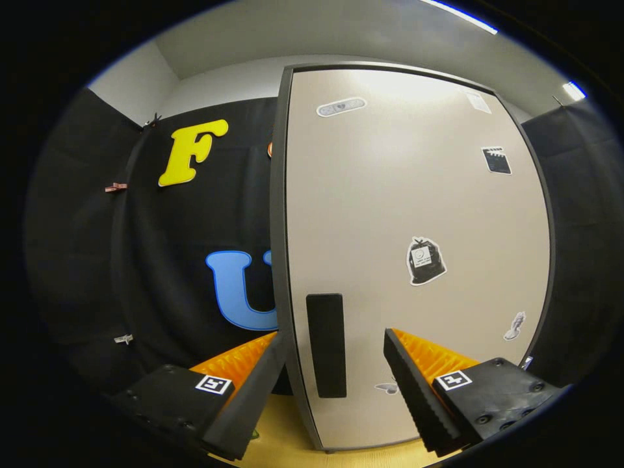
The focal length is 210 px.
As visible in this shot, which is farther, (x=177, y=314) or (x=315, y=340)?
(x=177, y=314)

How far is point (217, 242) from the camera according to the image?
24.69 inches

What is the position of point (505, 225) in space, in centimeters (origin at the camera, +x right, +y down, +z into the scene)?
(22.1, -1.5, 17.0)

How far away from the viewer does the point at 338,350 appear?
188 millimetres

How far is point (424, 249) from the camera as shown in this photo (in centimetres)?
18.7

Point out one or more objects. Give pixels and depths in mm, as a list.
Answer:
- shoe cabinet door (413,214): 191 mm

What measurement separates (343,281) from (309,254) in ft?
0.146

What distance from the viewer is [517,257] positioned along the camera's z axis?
0.163 meters

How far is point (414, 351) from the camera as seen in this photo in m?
0.095

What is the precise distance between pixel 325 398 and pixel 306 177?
0.979 ft

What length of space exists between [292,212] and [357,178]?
76 mm

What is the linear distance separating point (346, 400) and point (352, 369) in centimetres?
6.7

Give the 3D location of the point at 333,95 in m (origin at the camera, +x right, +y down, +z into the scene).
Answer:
(0.021, -0.202, 0.215)

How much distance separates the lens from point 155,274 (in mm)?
604

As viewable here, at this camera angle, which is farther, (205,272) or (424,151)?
(205,272)

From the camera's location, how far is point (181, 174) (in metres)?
0.674

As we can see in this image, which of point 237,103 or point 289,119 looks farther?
point 237,103

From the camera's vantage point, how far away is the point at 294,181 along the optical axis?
0.211 metres
